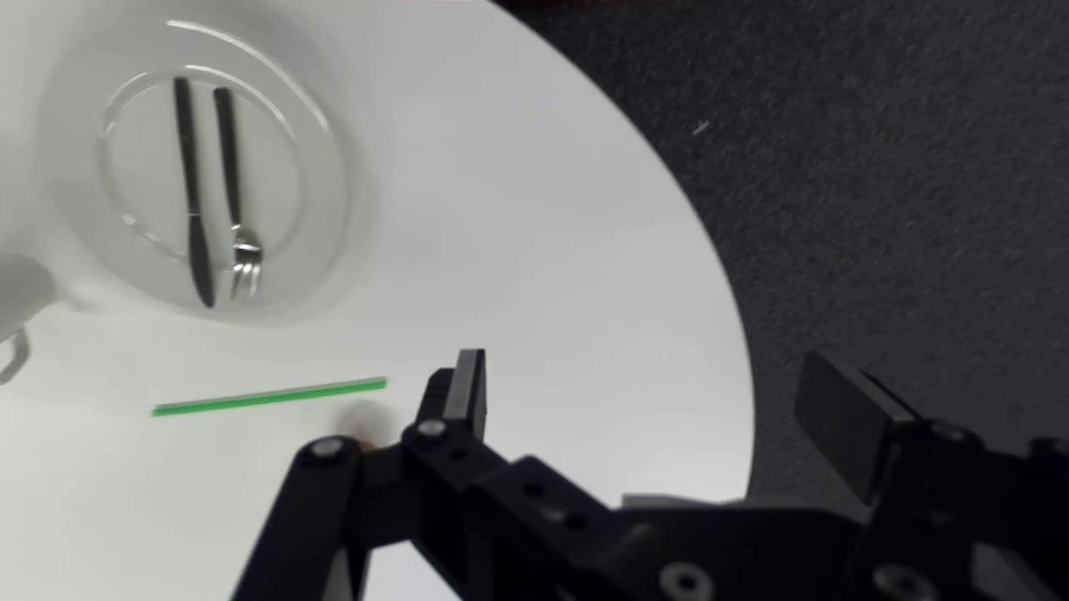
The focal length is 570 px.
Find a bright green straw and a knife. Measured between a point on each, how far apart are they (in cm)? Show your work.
Bright green straw: pixel (365, 385), depth ~ 61.1 cm
Knife: pixel (184, 103), depth ~ 48.4 cm
Gap across the image ~ 28.4 cm
Depth gap = 61.1 - 48.4 = 12.7 cm
Straight-line distance = sqrt(gap across the image**2 + depth gap**2) = sqrt(28.4**2 + 12.7**2) = 31.1 cm
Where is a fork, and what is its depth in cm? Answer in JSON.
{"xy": [246, 243], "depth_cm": 53.1}
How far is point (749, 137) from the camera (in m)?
1.260
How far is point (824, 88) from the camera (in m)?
1.226
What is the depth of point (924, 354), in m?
1.484
